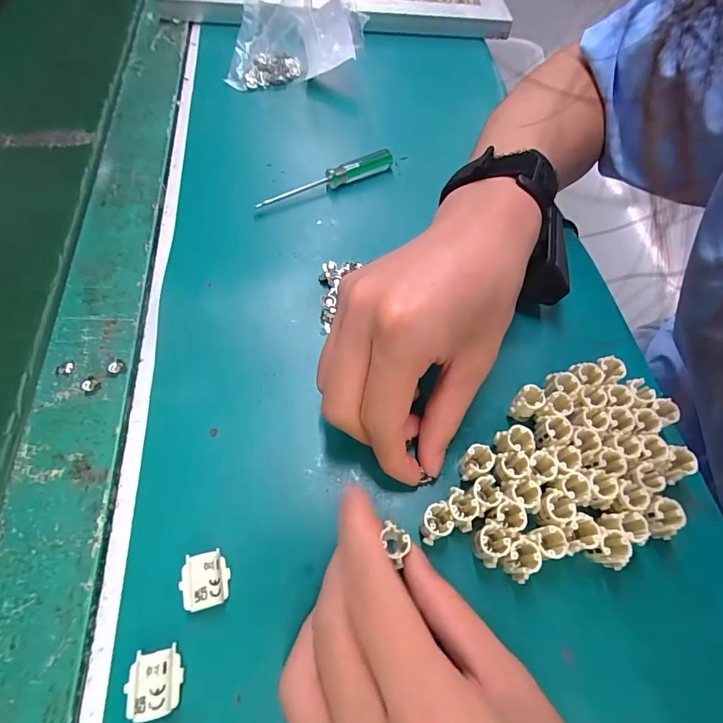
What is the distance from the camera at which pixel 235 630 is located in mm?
194

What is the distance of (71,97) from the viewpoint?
1044 millimetres

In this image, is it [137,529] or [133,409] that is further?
[133,409]

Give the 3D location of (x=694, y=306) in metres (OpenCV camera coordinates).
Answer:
(0.232, -0.038, 0.283)

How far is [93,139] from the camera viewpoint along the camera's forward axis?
350mm

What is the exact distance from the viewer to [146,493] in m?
0.221

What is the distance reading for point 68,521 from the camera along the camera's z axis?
213 millimetres

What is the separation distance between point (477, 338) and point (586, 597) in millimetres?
136

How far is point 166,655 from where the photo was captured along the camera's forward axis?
18.3 cm

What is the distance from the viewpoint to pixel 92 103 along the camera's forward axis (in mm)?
1040

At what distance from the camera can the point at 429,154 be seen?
562 mm

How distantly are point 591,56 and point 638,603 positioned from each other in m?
0.348

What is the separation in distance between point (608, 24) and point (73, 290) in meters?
0.399

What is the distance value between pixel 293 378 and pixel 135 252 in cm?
14.3

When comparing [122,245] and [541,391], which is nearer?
[541,391]

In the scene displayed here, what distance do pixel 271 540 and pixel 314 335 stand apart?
11.8 cm

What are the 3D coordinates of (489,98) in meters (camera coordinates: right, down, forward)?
(0.159, -0.326, 0.507)

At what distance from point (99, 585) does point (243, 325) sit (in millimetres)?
147

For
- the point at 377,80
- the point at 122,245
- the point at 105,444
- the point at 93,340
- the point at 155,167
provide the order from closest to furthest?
the point at 105,444 < the point at 93,340 < the point at 122,245 < the point at 155,167 < the point at 377,80

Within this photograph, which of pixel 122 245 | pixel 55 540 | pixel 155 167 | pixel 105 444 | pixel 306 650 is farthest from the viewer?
pixel 155 167

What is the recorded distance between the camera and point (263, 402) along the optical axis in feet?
0.813

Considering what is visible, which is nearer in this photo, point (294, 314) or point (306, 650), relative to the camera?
point (306, 650)

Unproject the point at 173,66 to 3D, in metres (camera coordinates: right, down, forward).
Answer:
(-0.171, -0.269, 0.387)
